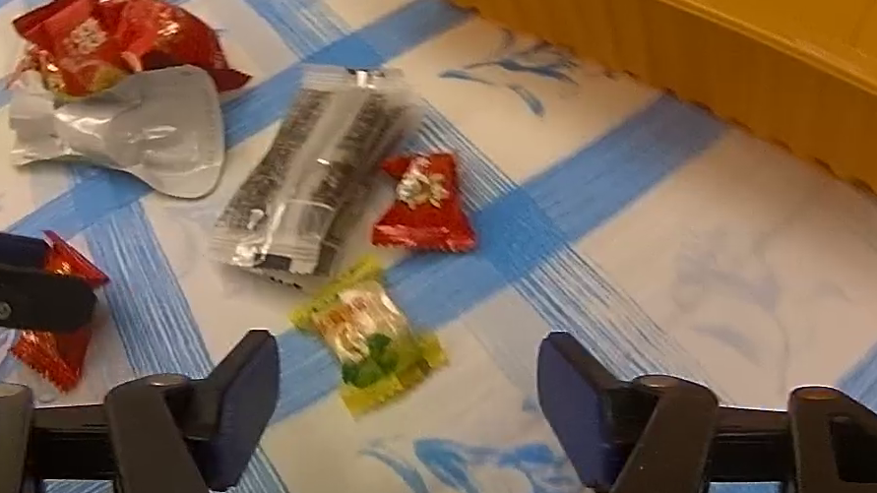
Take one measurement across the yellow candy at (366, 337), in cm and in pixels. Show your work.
Real span ~ 3.9 cm
Opposite edges: (329, 286), (406, 393)
Apparent span = sqrt((406 - 329)**2 + (393 - 286)**2) = 132 px
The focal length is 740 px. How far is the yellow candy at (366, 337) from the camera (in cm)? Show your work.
Distance from the camera = focal length * real span / apparent span = 740 * 3.9 / 132 = 21.9 cm
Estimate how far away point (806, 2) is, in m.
0.272
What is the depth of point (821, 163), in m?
0.223
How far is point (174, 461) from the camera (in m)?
0.074
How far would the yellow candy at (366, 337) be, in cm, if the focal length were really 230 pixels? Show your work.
Distance from the camera = focal length * real span / apparent span = 230 * 3.9 / 132 = 6.8 cm
